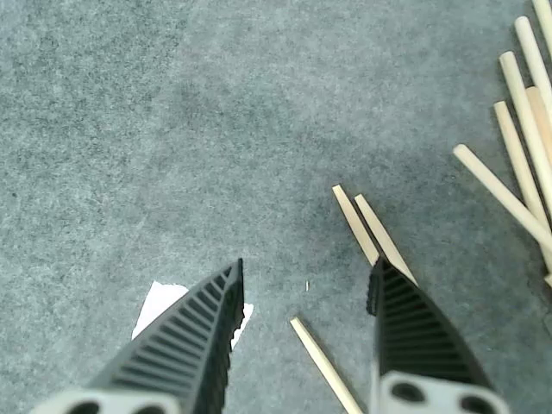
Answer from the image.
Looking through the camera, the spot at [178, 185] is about 193 mm away.
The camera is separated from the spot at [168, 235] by 192 mm.
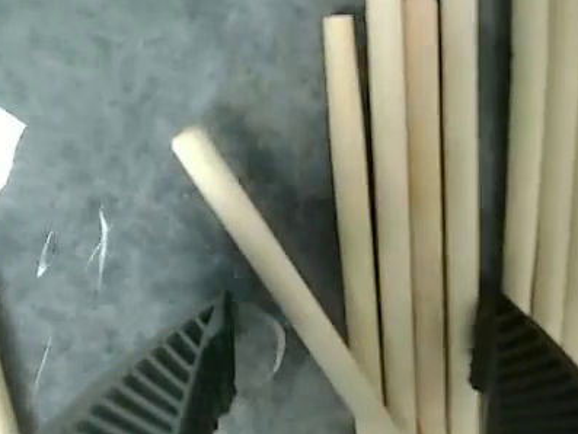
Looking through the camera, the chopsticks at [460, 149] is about 114 mm away.
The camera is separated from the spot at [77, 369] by 120 mm.
